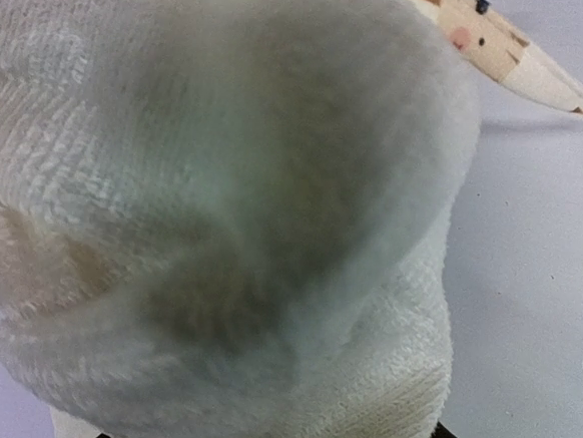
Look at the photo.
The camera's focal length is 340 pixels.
For this image, is the camera closer to pixel 511,16 or not, when compared with pixel 113,65?

No.

Along the viewing direction, how far away is pixel 20,96? Round it.

Looks like 8 centimetres.

Which object has the greater depth, pixel 100,95 or pixel 545,195?

Pixel 545,195, by depth.

Estimate the distance between the camera and pixel 495,263. Round it.

About 16 centimetres from the camera.

From pixel 511,16, how far is pixel 100,95? Round it.

It comes to 20 centimetres.

